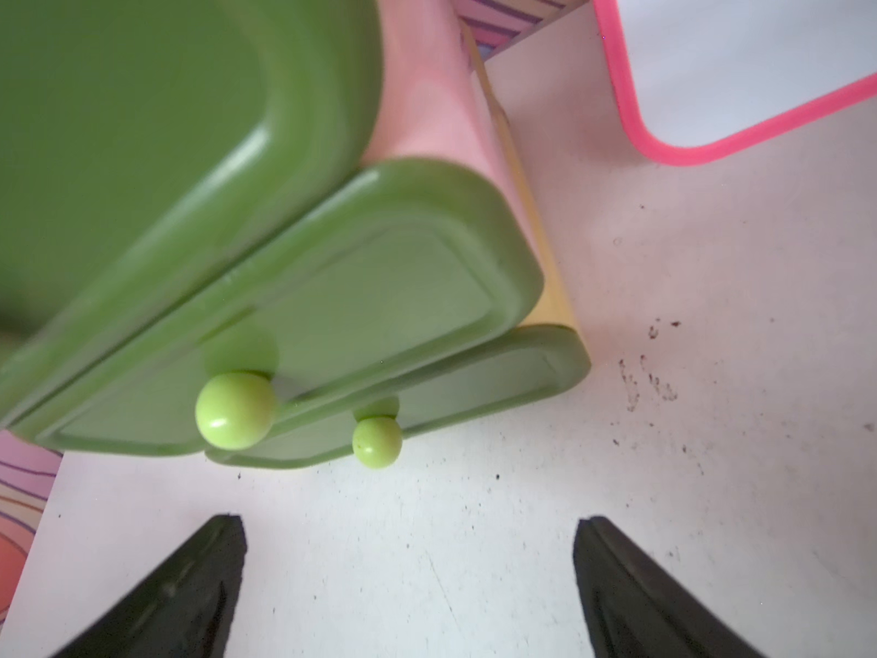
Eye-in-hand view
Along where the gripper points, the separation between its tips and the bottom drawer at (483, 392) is seven centimetres.
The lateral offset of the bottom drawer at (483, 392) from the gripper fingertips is three centimetres right.
